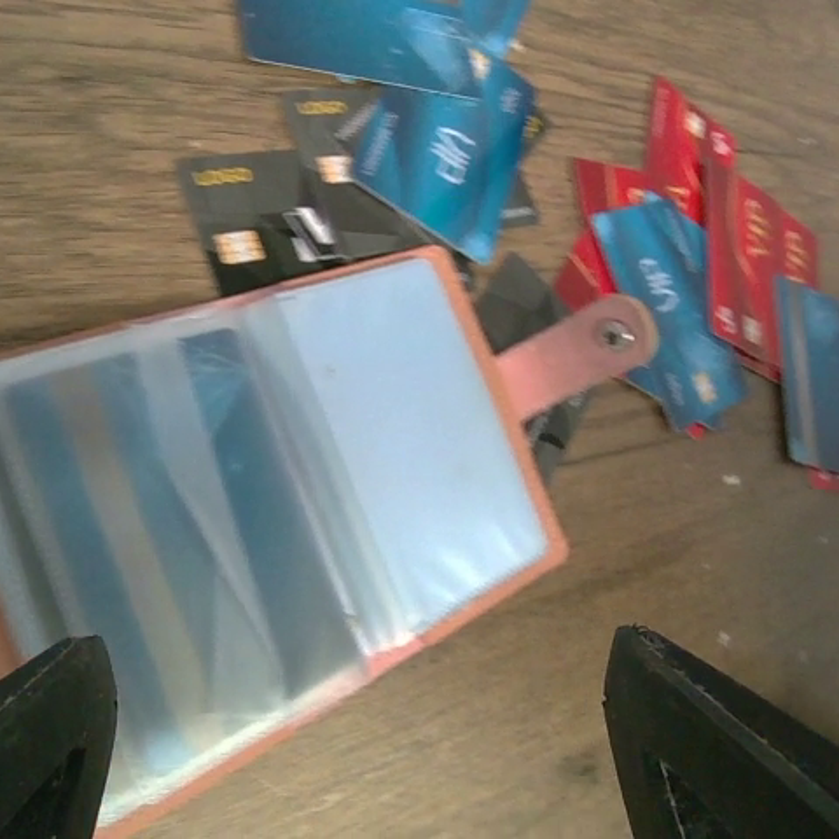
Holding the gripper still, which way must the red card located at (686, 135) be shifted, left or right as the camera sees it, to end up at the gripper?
left
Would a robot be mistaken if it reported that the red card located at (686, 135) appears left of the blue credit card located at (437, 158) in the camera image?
yes
